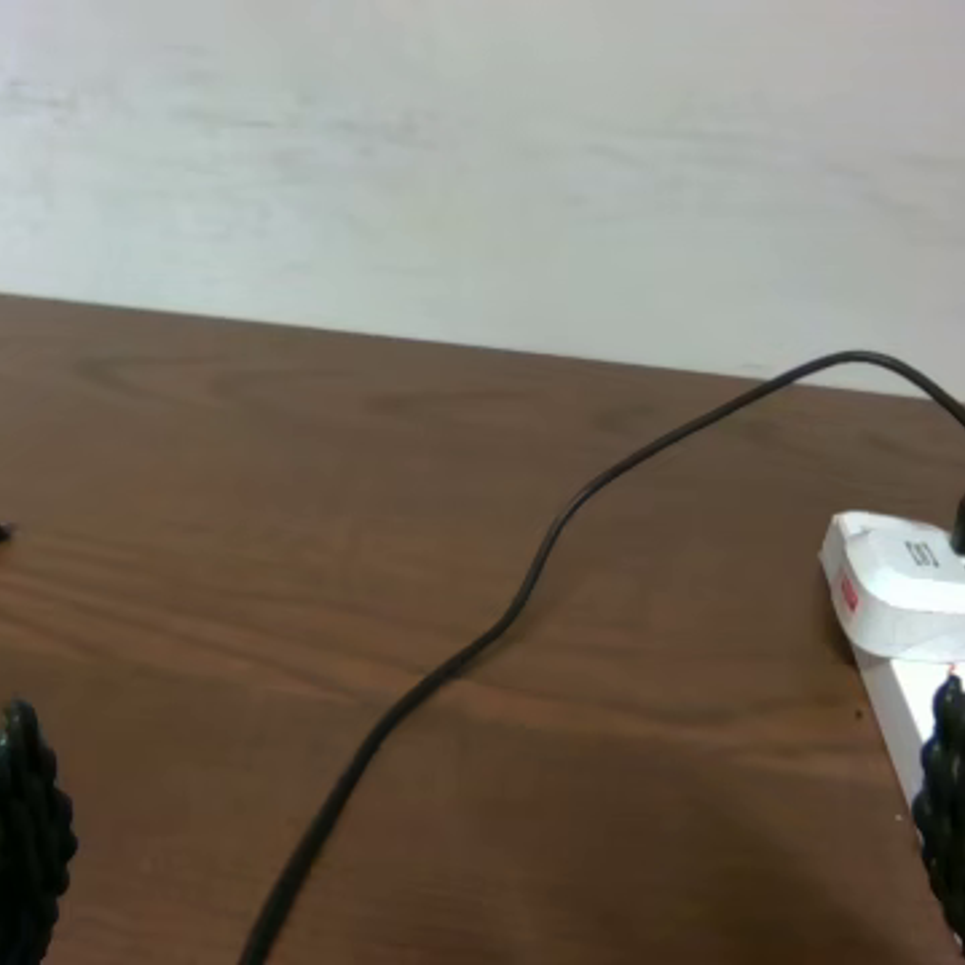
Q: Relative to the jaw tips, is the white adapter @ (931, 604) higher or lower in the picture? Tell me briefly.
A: In the picture, the white adapter @ (931, 604) appears higher than the jaw tips.
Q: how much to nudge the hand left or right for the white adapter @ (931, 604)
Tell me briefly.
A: Best guess: 16.4 cm to the right.
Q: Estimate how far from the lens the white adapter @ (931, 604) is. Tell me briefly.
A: Depth: 31.2 cm.
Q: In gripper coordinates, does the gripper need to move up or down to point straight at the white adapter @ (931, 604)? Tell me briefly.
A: It's down in the gripper's frame.
